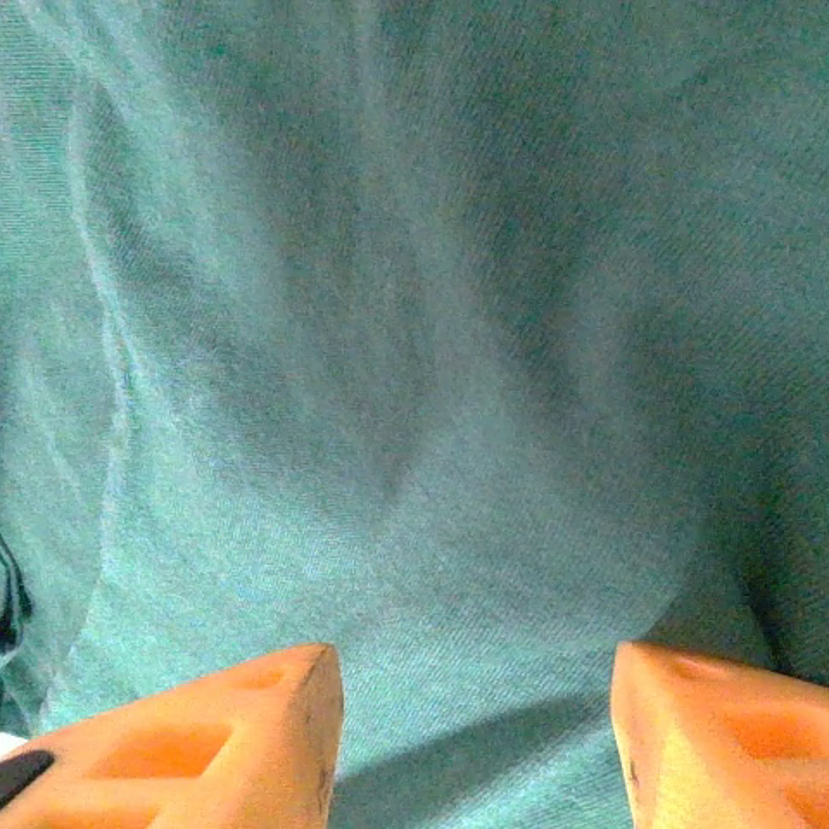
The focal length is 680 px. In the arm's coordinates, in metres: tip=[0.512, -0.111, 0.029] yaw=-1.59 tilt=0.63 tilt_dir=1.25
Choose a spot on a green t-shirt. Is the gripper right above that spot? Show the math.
Green t-shirt: at (467, 346)
Going straight down, the gripper lands at: (505, 647)
Offset right in the image ≈ -0.008 m
Offset up in the image ≈ 0.043 m
Image right, in the arm's axes = (cos(yaw), sin(yaw)) = (cos(-1.59), sin(-1.59)) = (-0.019, -1.000)
Image up, in the arm's axes = (-sin(yaw), cos(yaw)) = (1.000, -0.019)
Move = offset right × image right + offset up × image up = -0.008 × (-0.019, -1.000) + 0.043 × (1.000, -0.019) = (0.043, 0.007) m
New position = tip + move = (0.512, -0.111) + (0.043, 0.007) = (0.555, -0.104) m
Distance to move = √(0.043² + 0.007²) = 0.044 m
Lined up (within 0.02 m)? 0.044 ≥ 0.02, so no
